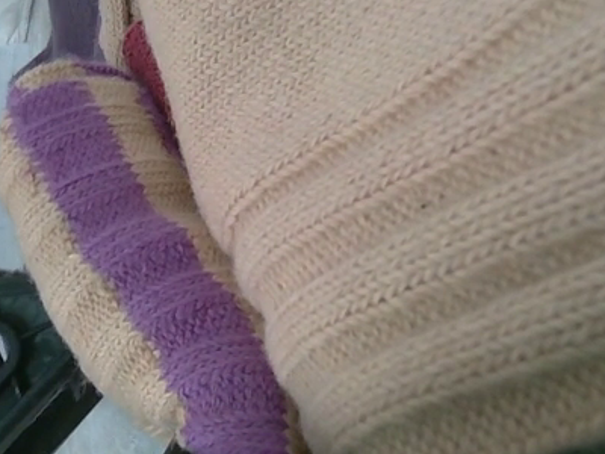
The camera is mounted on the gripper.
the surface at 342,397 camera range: 0.070 meters
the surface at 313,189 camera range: 0.075 meters
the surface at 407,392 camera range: 0.066 meters
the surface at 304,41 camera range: 0.078 meters
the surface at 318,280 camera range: 0.073 meters
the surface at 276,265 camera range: 0.078 meters
